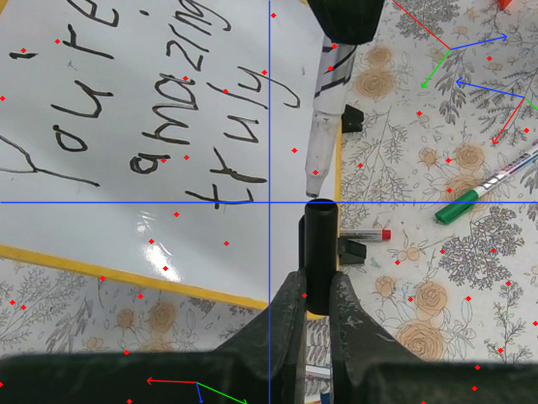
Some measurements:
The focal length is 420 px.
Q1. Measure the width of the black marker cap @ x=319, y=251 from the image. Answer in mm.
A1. ~11 millimetres

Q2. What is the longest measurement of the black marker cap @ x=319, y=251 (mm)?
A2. ~37 millimetres

